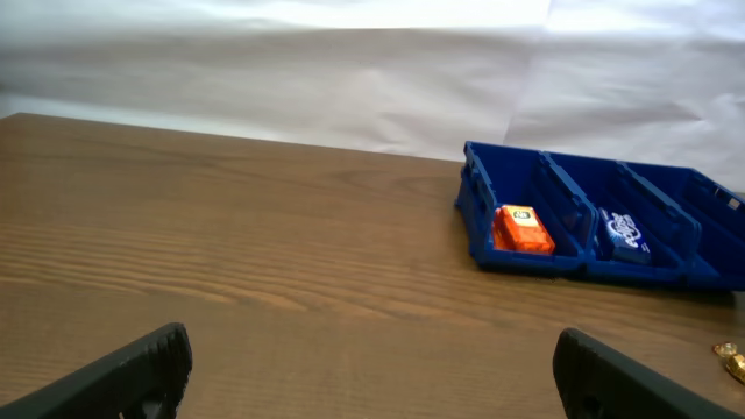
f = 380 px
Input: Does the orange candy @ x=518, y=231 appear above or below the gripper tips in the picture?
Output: In the picture, the orange candy @ x=518, y=231 is above the gripper tips.
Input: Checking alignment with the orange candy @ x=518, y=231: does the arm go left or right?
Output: From what I can see, right.
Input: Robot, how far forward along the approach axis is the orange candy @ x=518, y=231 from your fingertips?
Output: Around 26.4cm to go.
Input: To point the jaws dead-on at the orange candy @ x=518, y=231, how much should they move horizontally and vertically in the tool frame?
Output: Shift 13.6cm to the right and 11.1cm down.
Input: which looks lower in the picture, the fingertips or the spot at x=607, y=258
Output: In the picture, the fingertips appear lower than the spot at x=607, y=258.
